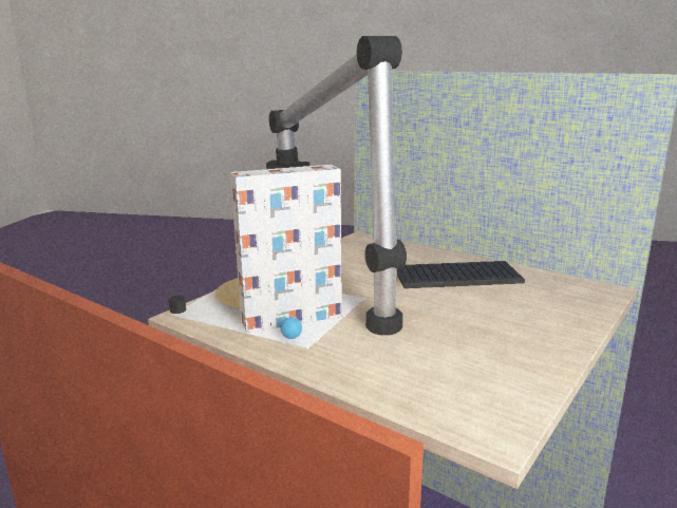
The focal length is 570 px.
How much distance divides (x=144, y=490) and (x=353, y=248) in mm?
1024

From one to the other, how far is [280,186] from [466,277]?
555 millimetres

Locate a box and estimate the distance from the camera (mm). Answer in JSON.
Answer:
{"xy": [287, 244], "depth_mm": 1134}

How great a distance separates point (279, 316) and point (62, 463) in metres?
0.466

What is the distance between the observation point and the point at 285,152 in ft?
4.914

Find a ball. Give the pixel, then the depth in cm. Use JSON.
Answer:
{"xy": [290, 327], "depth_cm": 111.2}

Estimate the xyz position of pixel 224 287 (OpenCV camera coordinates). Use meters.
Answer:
(-0.269, 0.080, 1.349)

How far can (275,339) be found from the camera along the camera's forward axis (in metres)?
1.135

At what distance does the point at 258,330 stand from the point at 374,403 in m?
0.342

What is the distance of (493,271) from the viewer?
1430mm

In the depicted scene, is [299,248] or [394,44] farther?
[299,248]

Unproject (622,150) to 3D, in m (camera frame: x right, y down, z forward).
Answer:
(0.648, -0.236, 1.301)

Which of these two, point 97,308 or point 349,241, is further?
point 349,241

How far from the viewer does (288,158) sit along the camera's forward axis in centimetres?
150.5

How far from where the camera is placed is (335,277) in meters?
1.195

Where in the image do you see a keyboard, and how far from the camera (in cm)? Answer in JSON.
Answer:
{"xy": [457, 275], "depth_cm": 141.3}

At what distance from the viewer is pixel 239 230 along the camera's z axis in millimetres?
1093

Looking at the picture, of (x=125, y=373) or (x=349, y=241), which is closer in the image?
(x=125, y=373)

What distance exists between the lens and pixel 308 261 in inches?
45.74

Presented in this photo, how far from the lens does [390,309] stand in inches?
45.10
